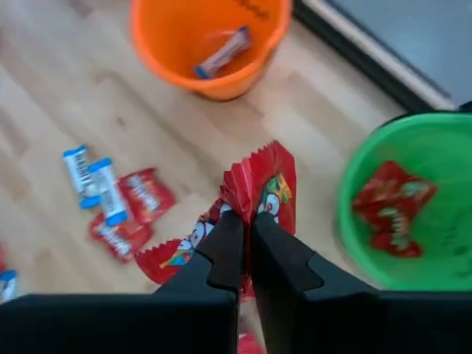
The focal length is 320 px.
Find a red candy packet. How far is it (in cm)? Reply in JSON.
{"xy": [126, 237], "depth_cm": 45.4}
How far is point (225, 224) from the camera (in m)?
0.09
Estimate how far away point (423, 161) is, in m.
0.37
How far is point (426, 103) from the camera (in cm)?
39.6
